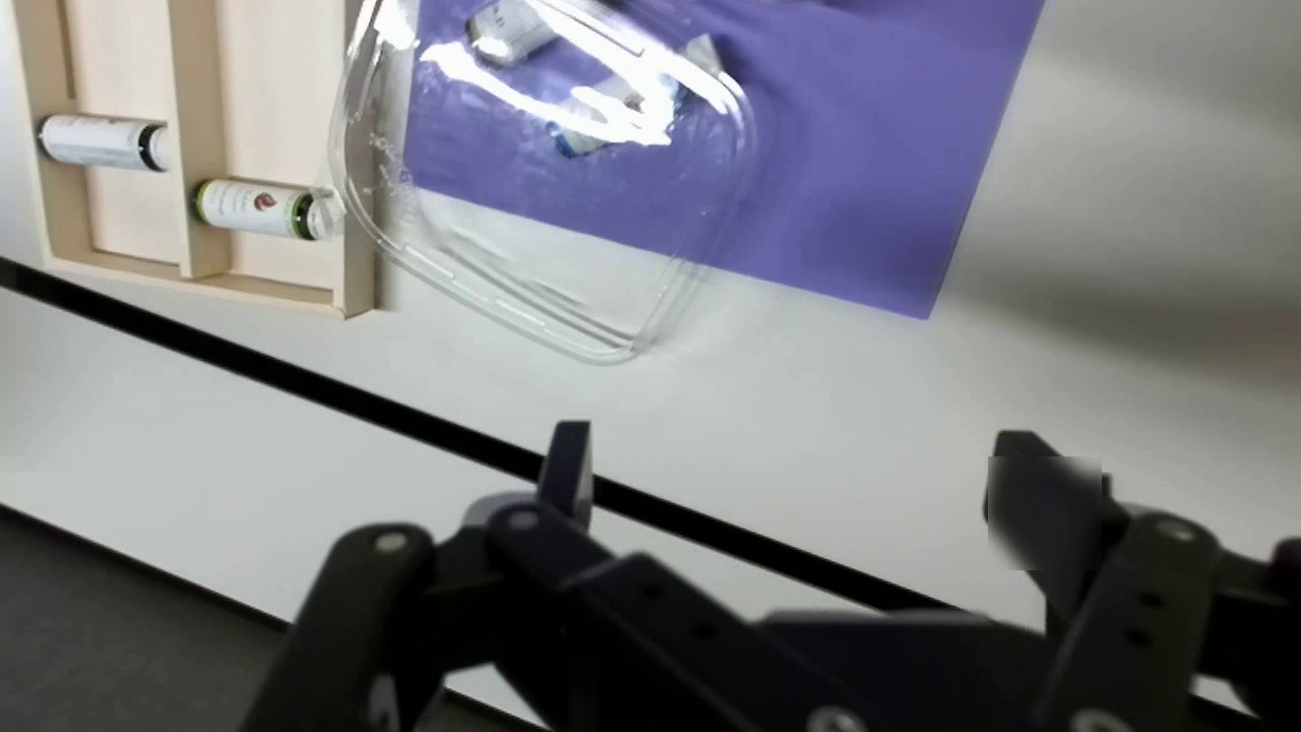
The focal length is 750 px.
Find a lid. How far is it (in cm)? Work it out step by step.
Pixel: (544, 140)
Endpoints: (347, 63), (725, 225)
Size in the image = √((725 - 347)² + (225 - 63)²) = 411 px
True size ≈ 18.7 cm
Depth = focal length · true size / size in the image = 750 · 18.7 / 411 = 34.1 cm
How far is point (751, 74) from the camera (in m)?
0.320
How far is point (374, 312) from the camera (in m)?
0.392
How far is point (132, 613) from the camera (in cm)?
46.5
